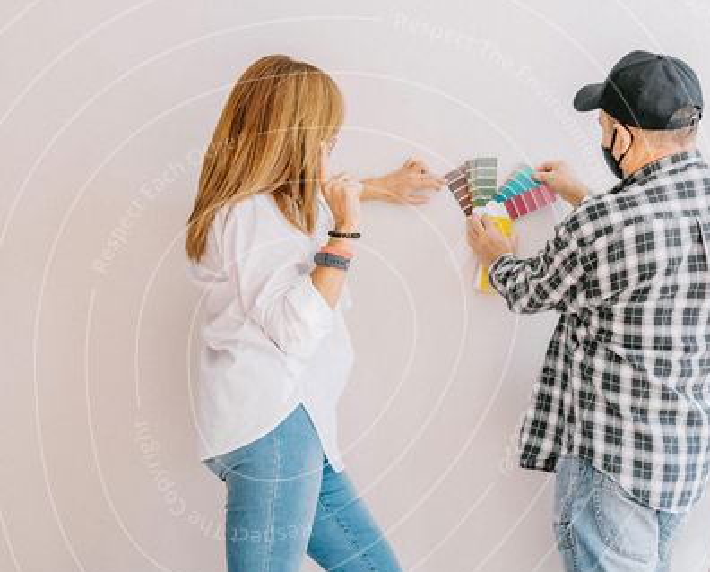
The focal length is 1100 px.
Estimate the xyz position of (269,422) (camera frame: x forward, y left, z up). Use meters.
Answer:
(1.54, 0.12, -0.19)

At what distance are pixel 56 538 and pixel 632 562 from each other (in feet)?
3.35

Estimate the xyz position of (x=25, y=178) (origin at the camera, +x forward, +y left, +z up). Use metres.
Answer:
(2.00, 0.60, 0.19)

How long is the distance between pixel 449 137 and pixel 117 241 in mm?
617

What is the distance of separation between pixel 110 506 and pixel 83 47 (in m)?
0.83

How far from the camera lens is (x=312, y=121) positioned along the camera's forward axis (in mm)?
1607

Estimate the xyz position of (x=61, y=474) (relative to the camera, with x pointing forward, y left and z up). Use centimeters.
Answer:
(196, 54, -34)

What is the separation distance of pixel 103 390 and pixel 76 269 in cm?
22

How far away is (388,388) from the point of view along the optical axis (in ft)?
6.39

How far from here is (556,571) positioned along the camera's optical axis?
1923mm

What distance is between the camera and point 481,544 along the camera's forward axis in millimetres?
1932

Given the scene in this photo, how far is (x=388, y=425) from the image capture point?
194cm

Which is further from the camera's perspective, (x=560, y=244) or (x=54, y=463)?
(x=54, y=463)

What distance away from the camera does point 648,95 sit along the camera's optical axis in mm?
1623

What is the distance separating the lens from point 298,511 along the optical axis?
153cm

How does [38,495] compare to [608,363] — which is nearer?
[608,363]

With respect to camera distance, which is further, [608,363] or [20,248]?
[20,248]

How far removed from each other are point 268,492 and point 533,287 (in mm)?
494

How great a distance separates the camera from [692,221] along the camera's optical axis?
5.09 feet

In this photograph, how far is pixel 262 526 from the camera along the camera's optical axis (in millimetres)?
1514

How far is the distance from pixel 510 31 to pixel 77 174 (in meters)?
0.80
